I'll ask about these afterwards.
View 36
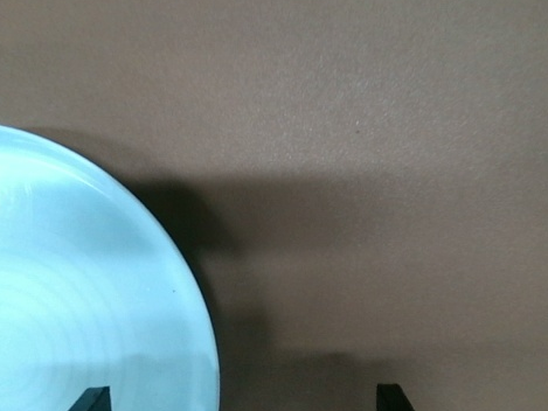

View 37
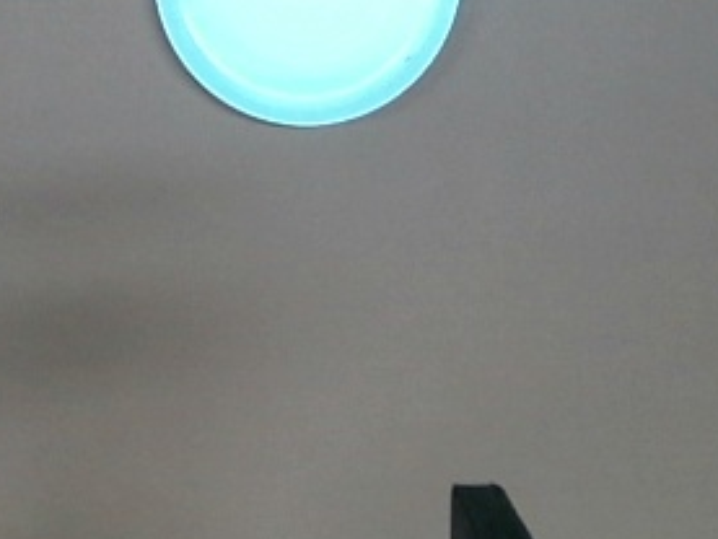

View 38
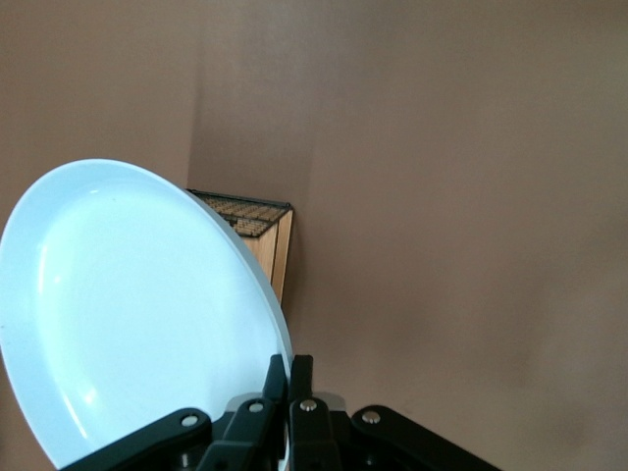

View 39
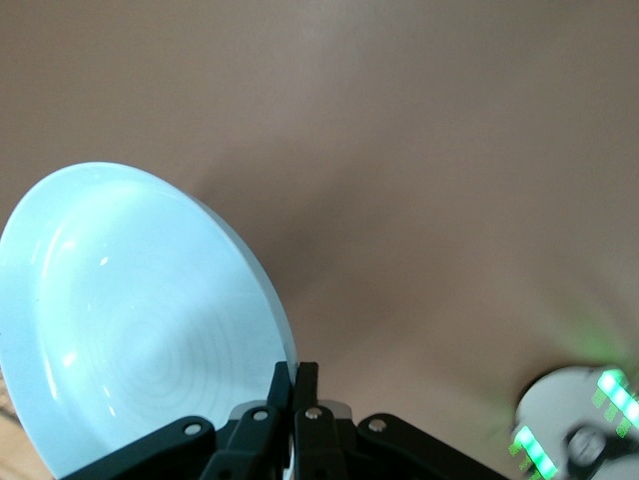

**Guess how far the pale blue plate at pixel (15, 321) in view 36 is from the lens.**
17.9cm.

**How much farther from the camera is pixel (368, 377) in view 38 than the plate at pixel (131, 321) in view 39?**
39.8cm.

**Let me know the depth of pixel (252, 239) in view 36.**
17.7cm.

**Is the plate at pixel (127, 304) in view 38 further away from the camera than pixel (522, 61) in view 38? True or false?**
False.

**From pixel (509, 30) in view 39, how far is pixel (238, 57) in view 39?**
30.6cm.

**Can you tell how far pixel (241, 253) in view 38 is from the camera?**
15.6cm.

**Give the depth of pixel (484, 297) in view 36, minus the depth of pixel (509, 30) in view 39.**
-25.3cm.

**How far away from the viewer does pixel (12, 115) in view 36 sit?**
17.4cm.

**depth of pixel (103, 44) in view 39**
43.3cm.

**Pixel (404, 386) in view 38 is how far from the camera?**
58.7cm.

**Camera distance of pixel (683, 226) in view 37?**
67.3cm.

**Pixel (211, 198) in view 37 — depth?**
62.7cm.

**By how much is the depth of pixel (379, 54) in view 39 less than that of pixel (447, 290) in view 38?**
12.2cm.

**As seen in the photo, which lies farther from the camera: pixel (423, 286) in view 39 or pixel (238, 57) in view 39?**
Pixel (423, 286) in view 39.

